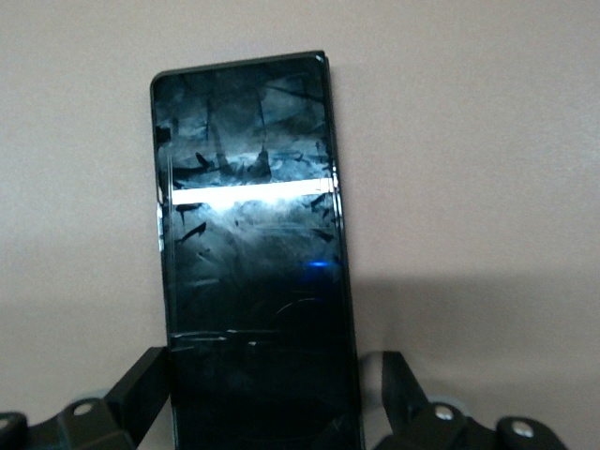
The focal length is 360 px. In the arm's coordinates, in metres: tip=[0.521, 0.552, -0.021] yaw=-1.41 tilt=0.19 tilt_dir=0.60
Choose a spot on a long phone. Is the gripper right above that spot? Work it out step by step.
Long phone: at (250, 262)
Going straight down, the gripper lands at: (278, 358)
Error right in the picture ≈ -0.005 m
Error up in the picture ≈ 0.044 m
Picture right, in the arm's axes = (cos(yaw), sin(yaw)) = (cos(-1.41), sin(-1.41)) = (0.160, -0.987)
Picture up, in the arm's axes = (-sin(yaw), cos(yaw)) = (0.987, 0.160)
Move = error right × picture right + error up × picture up = -0.005 × (0.160, -0.987) + 0.044 × (0.987, 0.160) = (0.043, 0.012) m
Target = tip + move = (0.521, 0.552) + (0.043, 0.012) = (0.564, 0.564) m
Length of the move = √(0.043² + 0.012²) = 0.045 m
Lined up (within 0.02 m)? 0.045 ≥ 0.02, so no
